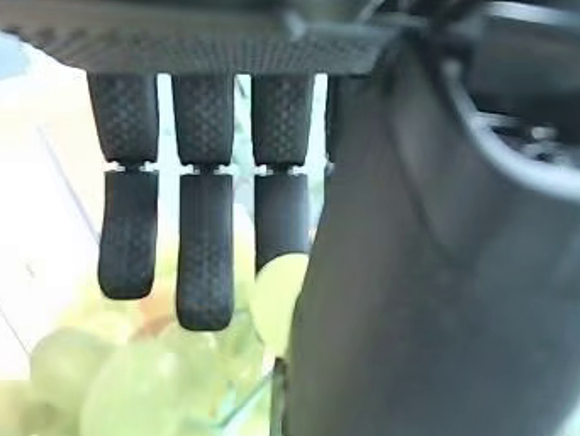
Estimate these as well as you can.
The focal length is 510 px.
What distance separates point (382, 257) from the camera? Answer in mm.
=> 70
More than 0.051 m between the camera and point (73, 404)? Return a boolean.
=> True
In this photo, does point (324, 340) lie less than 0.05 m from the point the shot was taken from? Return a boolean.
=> False
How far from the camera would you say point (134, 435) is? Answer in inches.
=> 4.0
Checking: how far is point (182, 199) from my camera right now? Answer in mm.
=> 134
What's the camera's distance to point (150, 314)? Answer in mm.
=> 126
